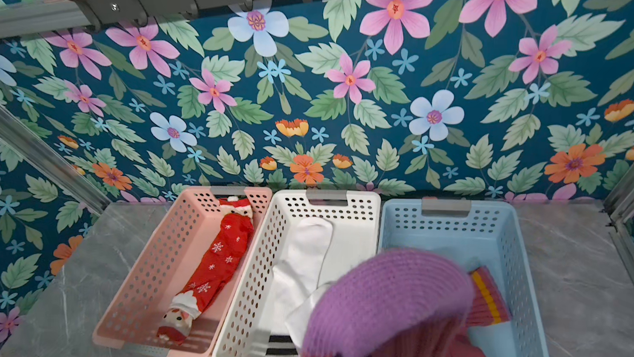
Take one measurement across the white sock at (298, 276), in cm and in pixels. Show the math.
True size ≈ 8.8 cm
Edge pixels: (272, 269), (318, 282)
Size in the image = √((318 − 272)² + (282 − 269)²) = 48 px
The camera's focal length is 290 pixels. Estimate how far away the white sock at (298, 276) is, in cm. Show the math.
Distance from the camera = focal length × true size / size in the image = 290 × 8.8 / 48 = 53.2 cm
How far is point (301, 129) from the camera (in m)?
0.518
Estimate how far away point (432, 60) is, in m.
0.400
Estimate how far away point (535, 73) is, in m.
0.396
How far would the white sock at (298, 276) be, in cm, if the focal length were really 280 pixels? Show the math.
Distance from the camera = focal length × true size / size in the image = 280 × 8.8 / 48 = 51.3 cm
